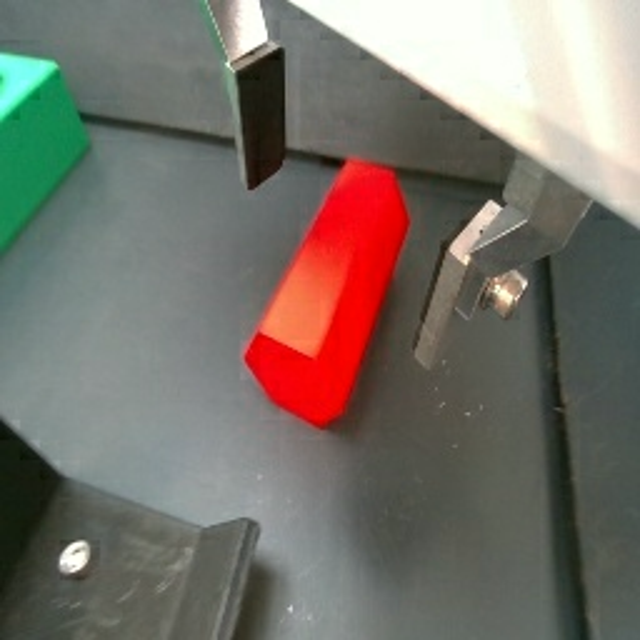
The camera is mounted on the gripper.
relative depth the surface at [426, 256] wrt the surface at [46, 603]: 3.5 inches
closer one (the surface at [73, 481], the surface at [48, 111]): the surface at [73, 481]
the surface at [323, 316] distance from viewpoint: 6.6 inches
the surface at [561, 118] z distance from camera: 2.5 inches
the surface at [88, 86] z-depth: 12.8 inches
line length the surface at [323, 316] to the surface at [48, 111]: 9.9 inches
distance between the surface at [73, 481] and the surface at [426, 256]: 8.2 inches
